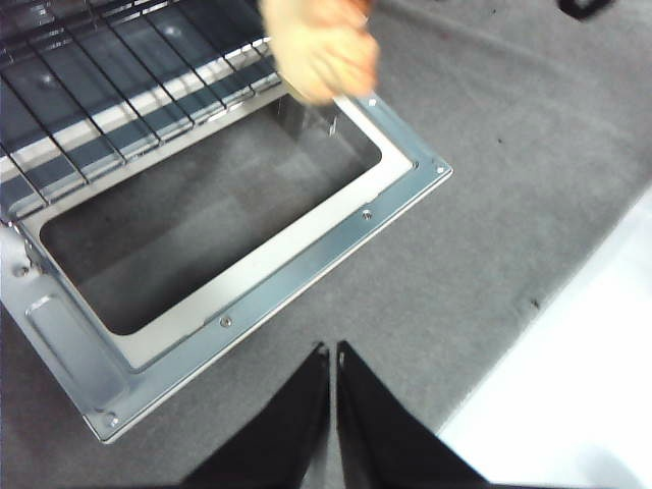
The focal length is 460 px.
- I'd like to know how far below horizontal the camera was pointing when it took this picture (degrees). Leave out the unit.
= 63
